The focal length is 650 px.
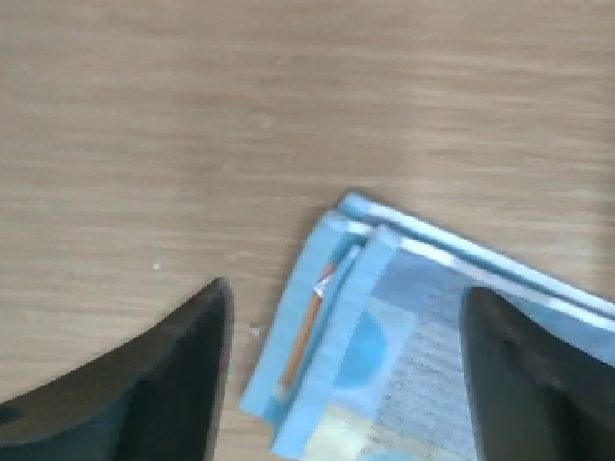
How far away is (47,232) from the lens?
14.41 inches

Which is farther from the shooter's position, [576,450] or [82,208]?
[82,208]

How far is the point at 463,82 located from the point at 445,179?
54 mm

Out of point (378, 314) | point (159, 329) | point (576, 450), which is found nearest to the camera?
point (576, 450)

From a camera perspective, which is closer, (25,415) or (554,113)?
(25,415)

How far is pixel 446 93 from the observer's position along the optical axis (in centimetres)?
34.7

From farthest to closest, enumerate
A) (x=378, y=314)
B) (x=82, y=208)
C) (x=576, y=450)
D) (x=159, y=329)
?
(x=82, y=208) > (x=378, y=314) > (x=159, y=329) > (x=576, y=450)

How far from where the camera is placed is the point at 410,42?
0.346 meters

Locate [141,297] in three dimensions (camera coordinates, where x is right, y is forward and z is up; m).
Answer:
(-0.090, 0.365, -0.036)

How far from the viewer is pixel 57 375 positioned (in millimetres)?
372

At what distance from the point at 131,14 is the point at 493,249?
0.764 ft

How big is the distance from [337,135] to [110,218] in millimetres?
131

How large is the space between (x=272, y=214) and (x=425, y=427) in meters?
0.139

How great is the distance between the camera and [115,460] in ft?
0.261

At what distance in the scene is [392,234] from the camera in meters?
0.338

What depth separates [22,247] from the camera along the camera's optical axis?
1.206ft

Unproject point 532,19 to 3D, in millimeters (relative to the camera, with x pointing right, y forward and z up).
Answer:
(122, 341, 115)

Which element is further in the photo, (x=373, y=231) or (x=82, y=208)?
(x=82, y=208)

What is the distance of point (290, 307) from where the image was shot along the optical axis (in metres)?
0.345

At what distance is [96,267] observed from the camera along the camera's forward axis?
0.366m

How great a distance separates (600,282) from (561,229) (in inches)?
1.47

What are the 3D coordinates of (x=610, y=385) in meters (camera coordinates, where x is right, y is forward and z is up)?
(0.041, 0.085, -0.021)

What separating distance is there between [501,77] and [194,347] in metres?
0.279
